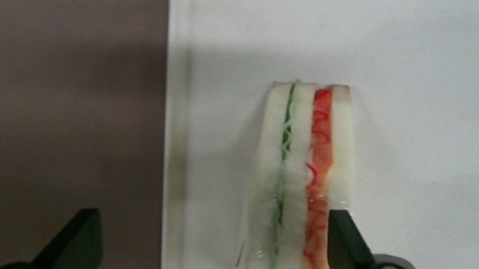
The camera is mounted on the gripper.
Which of these is nearer to the robot's fingertips: the tray at <444, 46> or the sandwich at <302, 196>?
a: the sandwich
b: the tray
a
